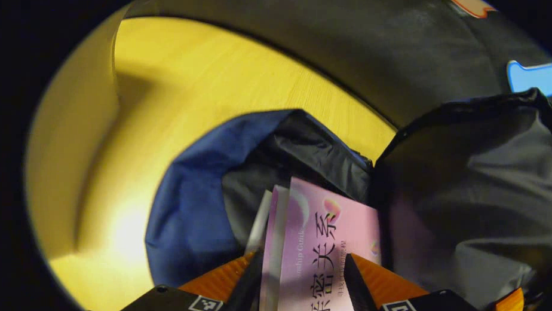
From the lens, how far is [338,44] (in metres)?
0.25

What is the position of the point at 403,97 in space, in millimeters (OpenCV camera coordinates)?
(239, -141, 298)

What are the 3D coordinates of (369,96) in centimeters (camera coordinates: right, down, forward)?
(18.4, -14.4, 34.3)

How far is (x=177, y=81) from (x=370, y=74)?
30.8 centimetres

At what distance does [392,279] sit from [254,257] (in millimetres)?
98

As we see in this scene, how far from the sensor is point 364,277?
83 mm

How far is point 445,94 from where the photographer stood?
234 millimetres

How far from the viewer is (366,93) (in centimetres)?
33.7

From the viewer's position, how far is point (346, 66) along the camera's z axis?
0.29 metres

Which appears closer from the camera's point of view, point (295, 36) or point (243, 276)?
point (243, 276)

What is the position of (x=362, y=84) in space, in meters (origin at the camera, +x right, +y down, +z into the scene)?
(0.156, -0.162, 0.318)

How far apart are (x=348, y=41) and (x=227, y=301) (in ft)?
1.17

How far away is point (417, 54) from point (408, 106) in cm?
14.8

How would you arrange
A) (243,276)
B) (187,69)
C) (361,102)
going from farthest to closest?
(361,102) → (187,69) → (243,276)

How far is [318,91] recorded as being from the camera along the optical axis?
329 mm

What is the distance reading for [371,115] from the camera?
37.7 cm

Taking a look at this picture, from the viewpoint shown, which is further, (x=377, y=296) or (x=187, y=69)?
(x=187, y=69)

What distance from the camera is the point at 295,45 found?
11.05 inches

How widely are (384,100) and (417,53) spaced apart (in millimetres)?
149

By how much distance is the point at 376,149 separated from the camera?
377mm

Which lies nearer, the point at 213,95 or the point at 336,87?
the point at 213,95

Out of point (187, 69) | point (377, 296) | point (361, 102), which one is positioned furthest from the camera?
point (361, 102)
